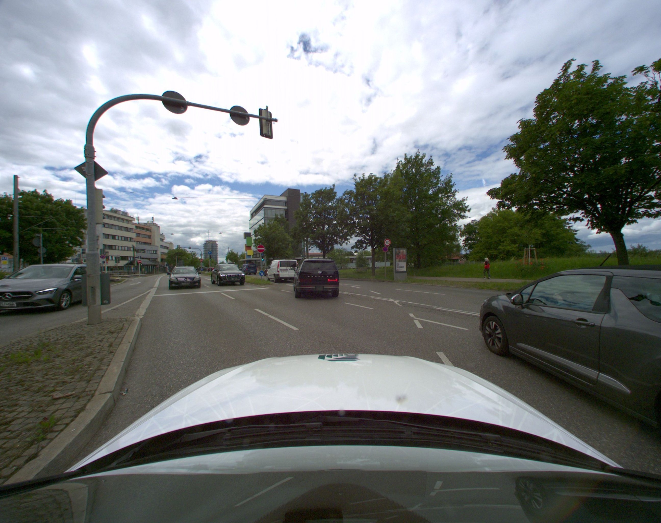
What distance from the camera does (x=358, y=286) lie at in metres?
15.8

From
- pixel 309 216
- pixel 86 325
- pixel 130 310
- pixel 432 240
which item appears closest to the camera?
pixel 86 325

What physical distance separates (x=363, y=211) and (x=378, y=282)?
5735mm

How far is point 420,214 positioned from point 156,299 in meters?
22.6

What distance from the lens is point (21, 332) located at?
542cm

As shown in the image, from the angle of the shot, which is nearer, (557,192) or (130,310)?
(130,310)

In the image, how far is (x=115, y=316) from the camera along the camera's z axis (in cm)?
726

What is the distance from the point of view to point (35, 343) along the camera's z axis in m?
4.25

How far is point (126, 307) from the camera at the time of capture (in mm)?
8949

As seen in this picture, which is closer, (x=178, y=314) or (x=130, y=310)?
(x=178, y=314)

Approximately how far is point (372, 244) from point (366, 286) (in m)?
7.79

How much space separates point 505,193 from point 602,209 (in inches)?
136

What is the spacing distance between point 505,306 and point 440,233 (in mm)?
27170

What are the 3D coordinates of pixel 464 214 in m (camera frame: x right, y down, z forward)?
(13.73, -4.77, 26.19)

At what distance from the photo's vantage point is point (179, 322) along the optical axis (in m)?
6.43

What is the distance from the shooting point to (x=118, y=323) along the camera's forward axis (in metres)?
5.64

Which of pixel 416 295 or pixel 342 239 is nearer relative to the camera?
pixel 416 295

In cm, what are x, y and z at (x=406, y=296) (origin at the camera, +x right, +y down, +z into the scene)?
(305, 157, 1065)

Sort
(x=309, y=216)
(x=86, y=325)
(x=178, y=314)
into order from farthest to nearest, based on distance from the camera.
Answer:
(x=309, y=216)
(x=178, y=314)
(x=86, y=325)

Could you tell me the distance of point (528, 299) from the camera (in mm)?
3129

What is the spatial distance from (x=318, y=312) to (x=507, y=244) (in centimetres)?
4930

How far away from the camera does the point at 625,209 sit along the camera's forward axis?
11.1 m

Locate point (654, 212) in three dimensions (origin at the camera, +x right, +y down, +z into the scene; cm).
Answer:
(1203, -176, 931)
